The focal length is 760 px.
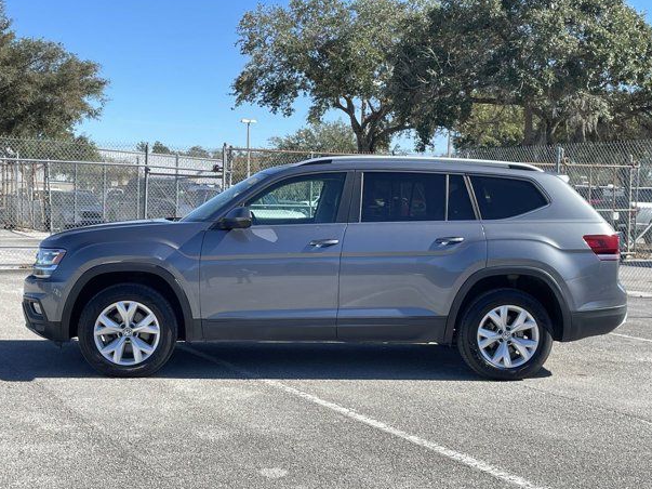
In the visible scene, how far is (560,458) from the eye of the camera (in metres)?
4.69

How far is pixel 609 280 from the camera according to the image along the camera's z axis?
6635 mm

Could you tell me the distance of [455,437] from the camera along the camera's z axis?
16.5 ft

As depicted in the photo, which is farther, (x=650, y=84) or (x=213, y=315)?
(x=650, y=84)

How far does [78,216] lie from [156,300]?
54.4 ft

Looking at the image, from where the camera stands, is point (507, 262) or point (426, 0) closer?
point (507, 262)

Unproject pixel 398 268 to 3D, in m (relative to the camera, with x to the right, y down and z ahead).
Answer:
(0.61, 0.21, 6.40)

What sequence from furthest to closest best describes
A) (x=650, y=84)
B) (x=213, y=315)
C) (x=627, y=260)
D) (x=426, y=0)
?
(x=426, y=0)
(x=650, y=84)
(x=627, y=260)
(x=213, y=315)

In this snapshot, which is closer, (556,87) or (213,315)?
(213,315)

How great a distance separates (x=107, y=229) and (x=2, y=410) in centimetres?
173

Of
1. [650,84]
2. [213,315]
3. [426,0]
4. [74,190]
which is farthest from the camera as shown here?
[426,0]

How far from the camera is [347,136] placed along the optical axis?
57.2m

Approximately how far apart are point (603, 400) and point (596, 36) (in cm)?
2010

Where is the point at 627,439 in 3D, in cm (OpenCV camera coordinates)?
(202, 131, 508)

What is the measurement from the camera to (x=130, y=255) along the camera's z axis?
20.6 feet

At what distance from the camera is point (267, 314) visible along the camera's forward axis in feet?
20.9

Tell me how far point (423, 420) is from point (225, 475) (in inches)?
66.5

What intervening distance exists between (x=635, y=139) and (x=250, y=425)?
29.1 m

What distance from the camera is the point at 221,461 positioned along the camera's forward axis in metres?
4.48

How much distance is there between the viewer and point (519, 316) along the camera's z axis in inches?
259

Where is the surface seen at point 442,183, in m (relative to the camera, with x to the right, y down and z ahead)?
(1.03, -0.54, 6.72)

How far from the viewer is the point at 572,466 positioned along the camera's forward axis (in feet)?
14.9

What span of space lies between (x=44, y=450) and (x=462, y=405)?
9.91 ft
